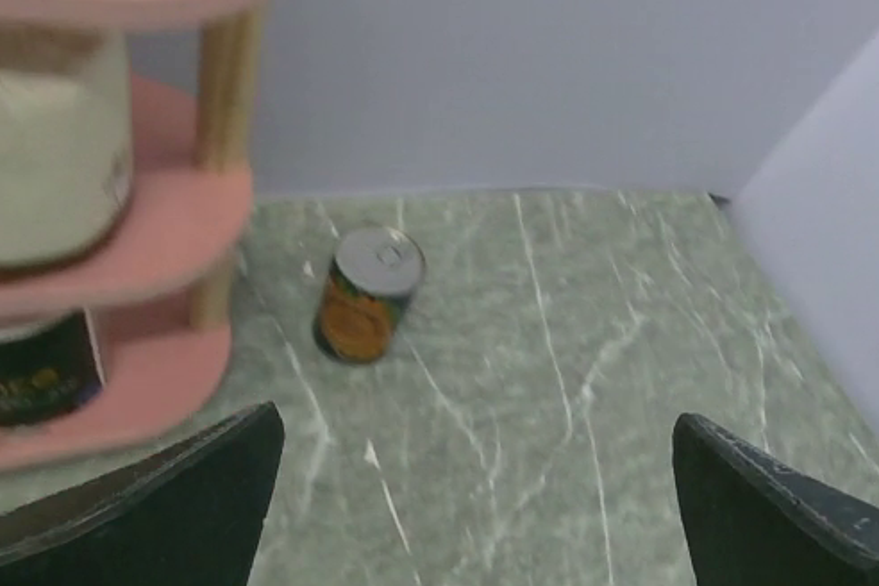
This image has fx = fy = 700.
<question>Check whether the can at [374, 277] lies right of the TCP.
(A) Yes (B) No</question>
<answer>B</answer>
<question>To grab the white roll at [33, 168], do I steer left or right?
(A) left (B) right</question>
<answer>A</answer>
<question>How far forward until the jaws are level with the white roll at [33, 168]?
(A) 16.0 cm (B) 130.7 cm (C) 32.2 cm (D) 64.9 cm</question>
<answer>A</answer>
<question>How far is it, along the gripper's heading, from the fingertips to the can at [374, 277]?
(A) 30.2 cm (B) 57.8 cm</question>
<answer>A</answer>
